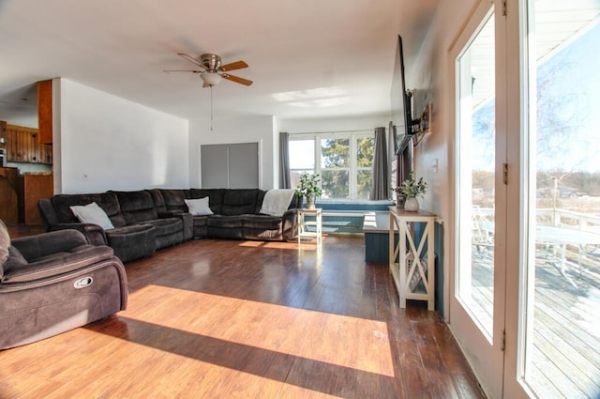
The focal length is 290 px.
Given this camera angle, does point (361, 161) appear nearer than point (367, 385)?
No

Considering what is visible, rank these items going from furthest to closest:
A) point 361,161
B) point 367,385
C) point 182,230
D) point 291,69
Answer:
point 361,161, point 182,230, point 291,69, point 367,385

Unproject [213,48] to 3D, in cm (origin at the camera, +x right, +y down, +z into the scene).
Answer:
(-95, -164, 317)

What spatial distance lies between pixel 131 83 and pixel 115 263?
3155mm

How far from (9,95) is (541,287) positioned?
22.9ft

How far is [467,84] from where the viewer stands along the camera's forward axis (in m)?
1.86

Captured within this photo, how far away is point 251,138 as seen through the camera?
655 cm

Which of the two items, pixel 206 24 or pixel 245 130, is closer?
pixel 206 24

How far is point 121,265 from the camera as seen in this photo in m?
2.30

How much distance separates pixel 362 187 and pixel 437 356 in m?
4.95

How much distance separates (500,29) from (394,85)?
84.3 inches

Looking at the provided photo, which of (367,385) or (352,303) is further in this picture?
(352,303)

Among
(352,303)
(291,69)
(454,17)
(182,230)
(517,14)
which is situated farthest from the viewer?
(182,230)

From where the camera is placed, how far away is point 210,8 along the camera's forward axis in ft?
8.01

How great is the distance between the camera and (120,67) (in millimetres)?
3662

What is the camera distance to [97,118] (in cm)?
457

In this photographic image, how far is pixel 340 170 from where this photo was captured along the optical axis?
21.6 feet

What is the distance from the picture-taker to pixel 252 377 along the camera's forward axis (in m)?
1.52

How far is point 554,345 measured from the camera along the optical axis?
1.02 meters

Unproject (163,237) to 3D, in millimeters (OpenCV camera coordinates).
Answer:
(-2146, 590, 4582)

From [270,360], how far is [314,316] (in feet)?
2.07

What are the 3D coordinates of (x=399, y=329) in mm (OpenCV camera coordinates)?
(691, 902, 2016)

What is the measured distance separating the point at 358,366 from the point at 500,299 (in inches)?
31.6
